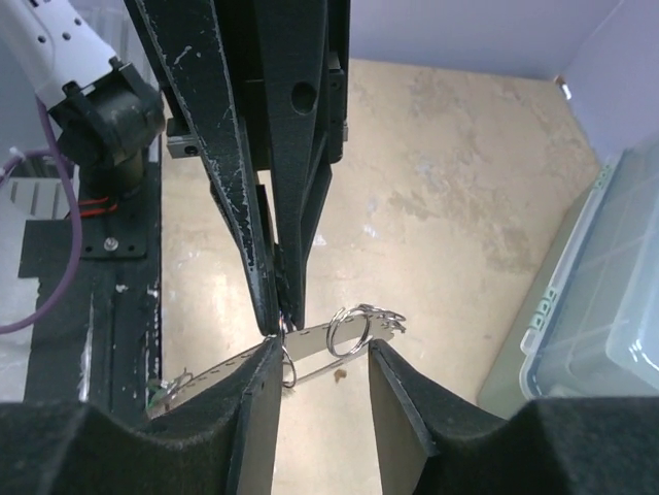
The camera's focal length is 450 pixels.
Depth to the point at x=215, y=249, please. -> 503 mm
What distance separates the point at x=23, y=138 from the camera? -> 500 mm
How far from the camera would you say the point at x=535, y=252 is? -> 625 mm
